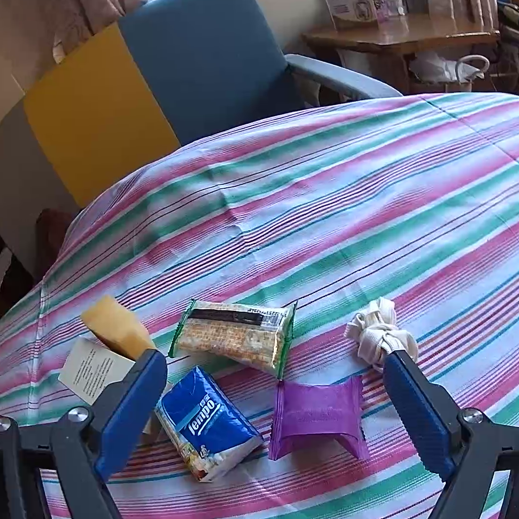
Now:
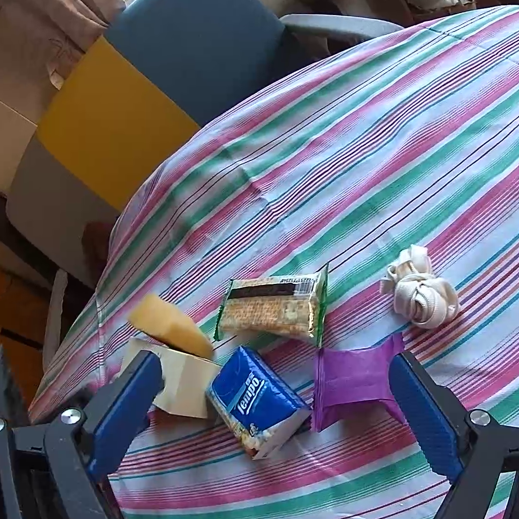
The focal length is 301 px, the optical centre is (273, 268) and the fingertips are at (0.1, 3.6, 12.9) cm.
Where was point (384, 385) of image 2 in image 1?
[344, 420]
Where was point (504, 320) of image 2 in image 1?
[456, 374]
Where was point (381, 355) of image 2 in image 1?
[343, 393]
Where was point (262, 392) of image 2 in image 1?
[217, 415]
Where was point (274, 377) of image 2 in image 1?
[229, 402]
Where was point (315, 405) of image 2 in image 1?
[273, 433]
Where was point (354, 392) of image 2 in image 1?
[315, 425]
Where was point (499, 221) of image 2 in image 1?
[461, 288]
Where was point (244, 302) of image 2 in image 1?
[207, 324]
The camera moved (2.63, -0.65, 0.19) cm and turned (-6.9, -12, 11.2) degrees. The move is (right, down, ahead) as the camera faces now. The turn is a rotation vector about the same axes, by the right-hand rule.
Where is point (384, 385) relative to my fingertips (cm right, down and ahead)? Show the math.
Match in image 1: (344, 420)
Lens distortion: large, but it has little effect on this depth
Without the rotation = (344, 420) rotated by (6.9, 12, -11.2) degrees = (436, 364)
Disparity in x = 436 − 384 = 52 px
Pixels from centre = 436 − 273 = 163 px
Depth = (focal length × move right − pixels from centre × move ahead) ÷ disparity = (301 × 2.63 − 163 × 0.19) ÷ 52 = (791.63 − 30.97) ÷ 52 = 760.66 ÷ 52 = 14.6 cm
Right of the camera ≈ 6.0 cm
Down from the camera ≈ 6.3 cm
Offset = (right, down, depth) − fingertips = (6.0, 6.3, 14.6) − (0.1, 3.6, 12.9) = (5.9, 2.7, 1.7) cm
Is that point where the fingertips would close? no
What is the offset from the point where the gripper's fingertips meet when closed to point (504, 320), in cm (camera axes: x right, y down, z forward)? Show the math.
Match in image 1: (456, 374)
Lens distortion: too large to triangulate
Depth ≈ 13.9 cm
Right of the camera ≈ 13.8 cm
Down from the camera ≈ 3.1 cm
Offset = (right, down, depth) − fingertips = (13.8, 3.1, 13.9) − (0.1, 3.6, 12.9) = (13.7, -0.5, 1.0) cm
Is that point where the fingertips would close? no
